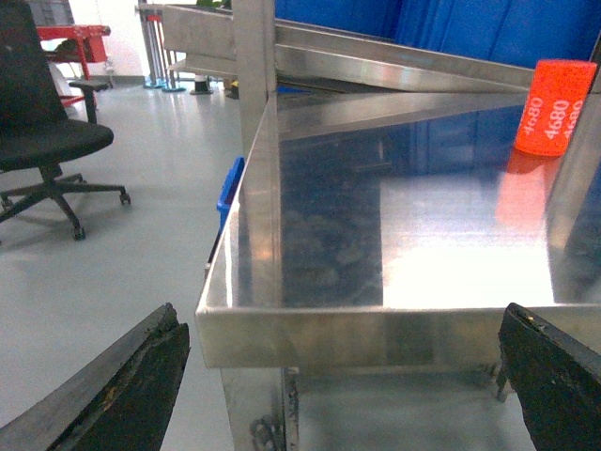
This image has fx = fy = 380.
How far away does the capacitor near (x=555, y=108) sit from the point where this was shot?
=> Approximately 36.7 centimetres.
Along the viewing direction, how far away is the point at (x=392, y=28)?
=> Approximately 112.2 centimetres.
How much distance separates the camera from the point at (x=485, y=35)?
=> Approximately 71.0 centimetres.
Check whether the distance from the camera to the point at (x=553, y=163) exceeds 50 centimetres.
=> No.
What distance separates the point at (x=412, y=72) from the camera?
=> Approximately 66.3 centimetres.
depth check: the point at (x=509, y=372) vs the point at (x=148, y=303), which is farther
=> The point at (x=148, y=303).
